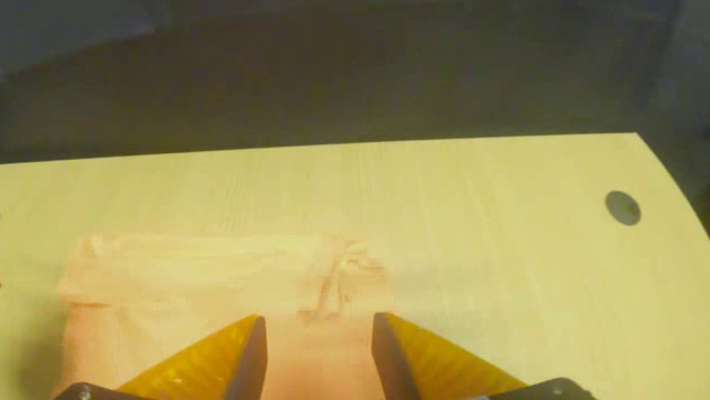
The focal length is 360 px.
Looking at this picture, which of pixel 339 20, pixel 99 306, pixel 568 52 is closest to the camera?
pixel 99 306

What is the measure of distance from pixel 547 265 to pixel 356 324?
19.7 centimetres

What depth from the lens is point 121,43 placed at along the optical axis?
0.295m

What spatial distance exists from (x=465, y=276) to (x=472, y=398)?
0.238 metres

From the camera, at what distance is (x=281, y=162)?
0.433 metres

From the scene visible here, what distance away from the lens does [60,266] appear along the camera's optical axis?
11.74 inches

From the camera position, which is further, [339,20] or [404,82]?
[404,82]

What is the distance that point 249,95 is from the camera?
378 mm

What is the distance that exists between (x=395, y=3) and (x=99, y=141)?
0.445 meters

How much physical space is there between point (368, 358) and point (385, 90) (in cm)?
31.5

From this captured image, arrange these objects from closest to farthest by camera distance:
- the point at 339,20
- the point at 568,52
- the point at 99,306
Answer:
1. the point at 99,306
2. the point at 339,20
3. the point at 568,52

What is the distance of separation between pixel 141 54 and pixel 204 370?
0.376 metres

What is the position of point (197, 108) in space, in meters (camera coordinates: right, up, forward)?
(-0.189, 0.124, 0.385)

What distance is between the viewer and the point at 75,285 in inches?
11.13

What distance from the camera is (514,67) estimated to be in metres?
0.370

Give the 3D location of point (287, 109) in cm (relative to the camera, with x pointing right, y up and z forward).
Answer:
(-7.9, 12.1, 40.0)

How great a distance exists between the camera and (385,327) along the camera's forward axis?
14.8 centimetres

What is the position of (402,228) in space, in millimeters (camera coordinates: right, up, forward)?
(49, -33, 358)

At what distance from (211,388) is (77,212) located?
16.45 inches

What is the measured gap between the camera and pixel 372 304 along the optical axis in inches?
11.61

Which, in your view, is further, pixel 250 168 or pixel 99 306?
pixel 250 168

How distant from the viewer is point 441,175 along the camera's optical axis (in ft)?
1.356
